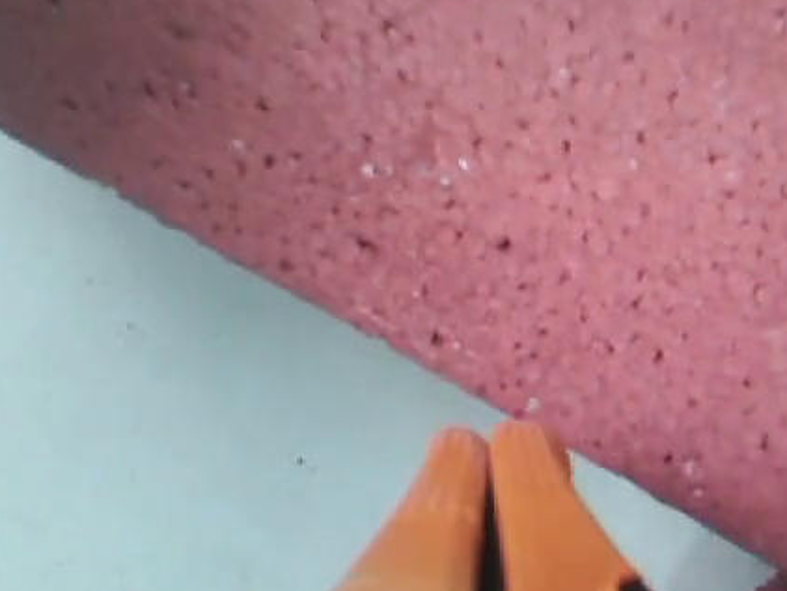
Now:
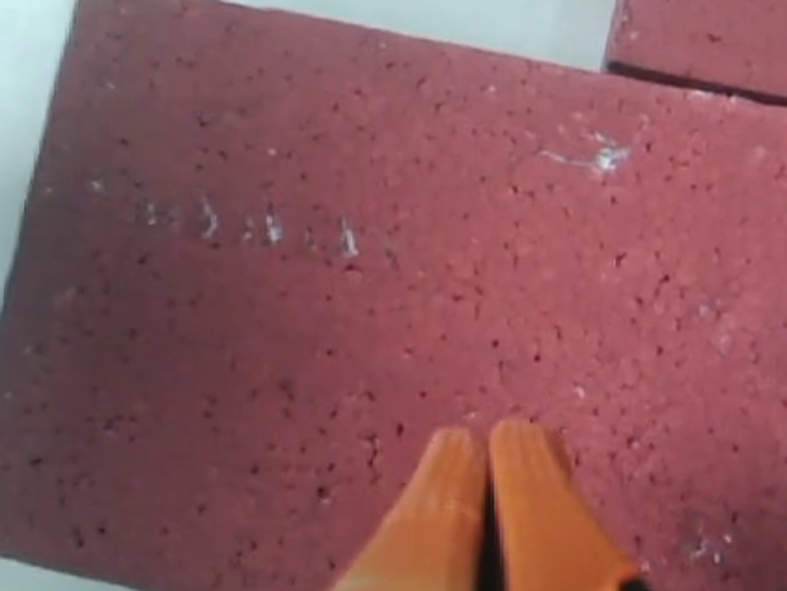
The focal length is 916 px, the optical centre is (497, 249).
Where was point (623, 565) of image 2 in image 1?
on the gripper
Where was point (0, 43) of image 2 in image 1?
out of view
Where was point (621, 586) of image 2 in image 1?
on the gripper
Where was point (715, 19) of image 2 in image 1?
out of view
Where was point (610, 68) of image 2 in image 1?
out of view
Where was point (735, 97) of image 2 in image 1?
out of view
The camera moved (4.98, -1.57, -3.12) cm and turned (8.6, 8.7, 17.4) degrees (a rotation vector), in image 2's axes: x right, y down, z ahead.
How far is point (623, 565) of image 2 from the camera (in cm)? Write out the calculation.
Same point in image 1: it moves with the camera, so can't triangulate
Depth ≈ 8.4 cm
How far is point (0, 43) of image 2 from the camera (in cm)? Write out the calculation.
Same point in image 1: out of view, so can't triangulate
Depth ≈ 24.1 cm
